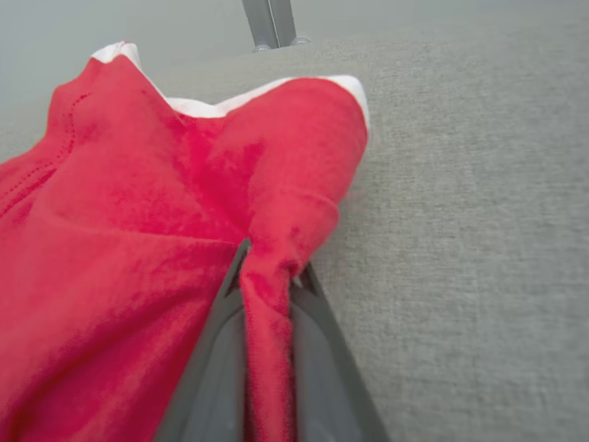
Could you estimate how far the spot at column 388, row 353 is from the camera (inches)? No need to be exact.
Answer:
I'd estimate 4 in.
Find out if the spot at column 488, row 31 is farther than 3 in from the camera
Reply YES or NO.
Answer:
YES.
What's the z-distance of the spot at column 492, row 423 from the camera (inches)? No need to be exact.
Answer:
Looks like 4 in.
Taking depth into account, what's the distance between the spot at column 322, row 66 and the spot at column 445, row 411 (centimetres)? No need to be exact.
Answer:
It's about 20 cm.
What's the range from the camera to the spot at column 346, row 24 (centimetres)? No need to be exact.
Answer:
About 52 cm from the camera.
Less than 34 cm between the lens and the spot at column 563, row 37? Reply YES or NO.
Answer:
YES.
